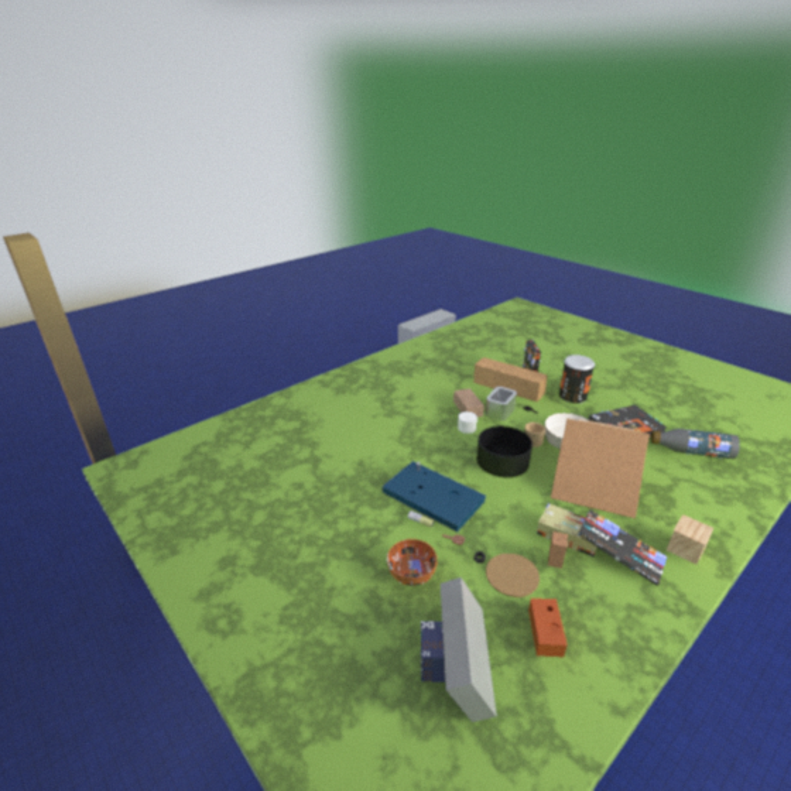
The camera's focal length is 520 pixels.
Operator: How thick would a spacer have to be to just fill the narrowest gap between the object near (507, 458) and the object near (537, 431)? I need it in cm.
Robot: About 3 cm
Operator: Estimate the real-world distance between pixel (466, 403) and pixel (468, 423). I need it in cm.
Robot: About 8 cm
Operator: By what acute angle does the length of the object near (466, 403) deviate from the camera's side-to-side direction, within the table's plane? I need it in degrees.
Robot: About 74°
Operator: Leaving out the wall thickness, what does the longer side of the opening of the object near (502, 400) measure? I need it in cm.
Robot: About 6 cm
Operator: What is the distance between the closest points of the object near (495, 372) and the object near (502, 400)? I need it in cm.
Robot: About 6 cm
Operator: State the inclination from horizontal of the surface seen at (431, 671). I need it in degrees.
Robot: About 90°
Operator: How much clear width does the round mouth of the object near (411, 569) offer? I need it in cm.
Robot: About 8 cm
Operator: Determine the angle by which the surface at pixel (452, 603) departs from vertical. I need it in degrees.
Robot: About 63°
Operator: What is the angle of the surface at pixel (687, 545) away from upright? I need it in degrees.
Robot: About 1°
